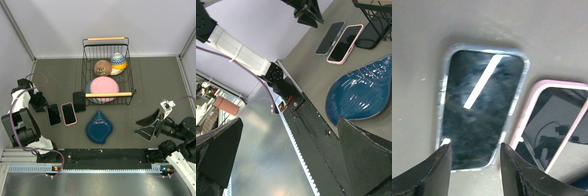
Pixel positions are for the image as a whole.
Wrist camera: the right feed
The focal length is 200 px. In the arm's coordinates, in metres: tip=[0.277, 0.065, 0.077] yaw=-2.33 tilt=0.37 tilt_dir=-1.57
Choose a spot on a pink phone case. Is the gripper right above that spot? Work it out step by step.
Pink phone case: at (554, 125)
Where the gripper would land: (459, 109)
Gap right in the image ≈ 0.111 m
Gap up in the image ≈ -0.040 m
Image right, in the arm's axes = (cos(yaw), sin(yaw)) = (cos(-2.33), sin(-2.33)) = (-0.688, -0.725)
Image up, in the arm's axes = (-sin(yaw), cos(yaw)) = (0.725, -0.688)
Move = gap right × image right + gap up × image up = 0.111 × (-0.688, -0.725) + (-0.040) × (0.725, -0.688) = (-0.105, -0.053) m
Target = tip + move = (0.277, 0.065) + (-0.105, -0.053) = (0.172, 0.012) m
Distance to move = √((-0.105)² + (-0.053)²) = 0.118 m
Lined up (within 0.02 m)? 0.118 ≥ 0.02, so no
